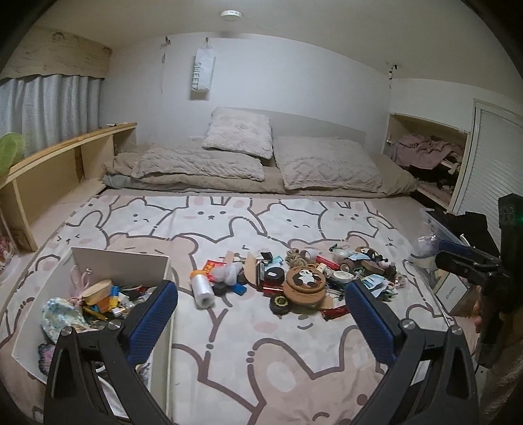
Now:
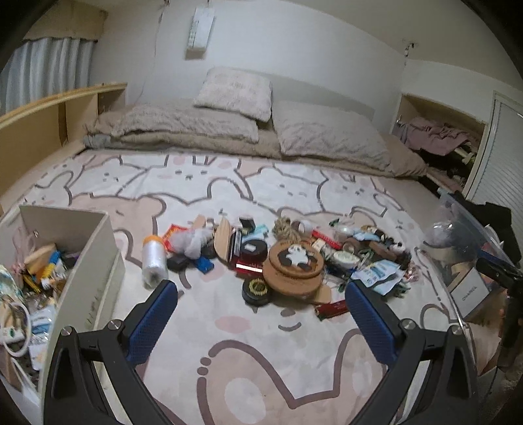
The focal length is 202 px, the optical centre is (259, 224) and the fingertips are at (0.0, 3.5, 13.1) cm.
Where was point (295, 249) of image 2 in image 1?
[304, 272]
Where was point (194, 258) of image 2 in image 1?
[232, 284]
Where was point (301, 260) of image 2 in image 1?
[309, 280]
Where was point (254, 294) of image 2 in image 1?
[279, 306]
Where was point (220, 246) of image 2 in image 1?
[249, 274]
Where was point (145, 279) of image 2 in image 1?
[198, 303]
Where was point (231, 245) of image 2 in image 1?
[258, 273]
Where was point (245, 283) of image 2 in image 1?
[271, 299]
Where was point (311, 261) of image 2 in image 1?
[316, 279]
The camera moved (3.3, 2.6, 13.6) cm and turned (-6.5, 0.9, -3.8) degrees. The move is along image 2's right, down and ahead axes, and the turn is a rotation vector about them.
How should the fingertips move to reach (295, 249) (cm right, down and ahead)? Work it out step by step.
In image 1: (304, 272)
Lens distortion: small
Without the rotation = (304, 272) rotated by (6.5, -0.9, 3.8) degrees = (297, 251)
Parallax in x = 297 - 295 = 2 px, too small to triangulate
Depth ~ 35.6 cm
Right of the camera ~ 6.5 cm
Down from the camera ~ 4.4 cm
Offset = (right, down, depth) - fingertips = (6.5, 4.4, 35.6) - (0.0, 3.5, 13.1) = (6.5, 0.9, 22.5) cm
Between the fingers? no
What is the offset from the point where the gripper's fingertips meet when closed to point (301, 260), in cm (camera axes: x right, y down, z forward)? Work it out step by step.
In image 1: (309, 280)
Lens distortion: small
Without the rotation = (309, 280) rotated by (6.5, -0.9, 3.8) degrees = (301, 259)
Parallax in y = 259 - 260 = -1 px, too small to triangulate
Depth ~ 33.1 cm
Right of the camera ~ 7.1 cm
Down from the camera ~ 6.0 cm
Offset = (right, down, depth) - fingertips = (7.1, 6.0, 33.1) - (0.0, 3.5, 13.1) = (7.1, 2.5, 20.0) cm
Between the fingers? no
